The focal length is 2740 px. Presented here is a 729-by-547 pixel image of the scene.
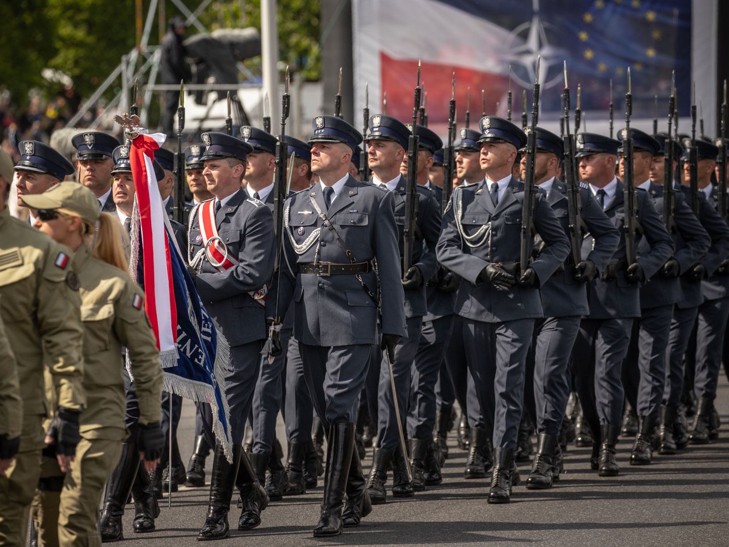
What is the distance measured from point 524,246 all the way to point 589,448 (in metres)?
4.24

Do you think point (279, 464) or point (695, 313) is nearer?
point (279, 464)

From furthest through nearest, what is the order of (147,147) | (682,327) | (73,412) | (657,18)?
(657,18)
(682,327)
(147,147)
(73,412)

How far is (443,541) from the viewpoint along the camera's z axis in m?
14.1

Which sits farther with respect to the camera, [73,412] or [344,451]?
[344,451]

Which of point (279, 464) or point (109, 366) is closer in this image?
point (109, 366)

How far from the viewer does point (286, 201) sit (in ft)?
52.0

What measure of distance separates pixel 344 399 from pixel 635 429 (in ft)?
24.0

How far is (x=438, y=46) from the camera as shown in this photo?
35285 mm

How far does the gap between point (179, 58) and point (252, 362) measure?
21.9 m

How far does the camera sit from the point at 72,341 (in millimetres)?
10426

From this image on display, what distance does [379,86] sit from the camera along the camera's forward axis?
34.9m

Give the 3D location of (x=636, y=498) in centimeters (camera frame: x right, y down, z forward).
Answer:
(162, 134, 1635)

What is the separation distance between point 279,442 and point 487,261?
1908 millimetres

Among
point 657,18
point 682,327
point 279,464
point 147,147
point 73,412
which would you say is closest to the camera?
point 73,412

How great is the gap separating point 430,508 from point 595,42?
20105mm

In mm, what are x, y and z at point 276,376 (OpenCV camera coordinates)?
(-533, 621, 16561)

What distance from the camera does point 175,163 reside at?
18324 millimetres

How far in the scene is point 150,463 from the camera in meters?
11.0

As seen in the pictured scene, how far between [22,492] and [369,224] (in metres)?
4.80

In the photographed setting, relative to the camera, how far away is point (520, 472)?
60.6ft

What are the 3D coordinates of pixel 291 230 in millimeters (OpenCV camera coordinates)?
(-414, -242, 15436)

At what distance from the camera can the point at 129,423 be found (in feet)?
46.4
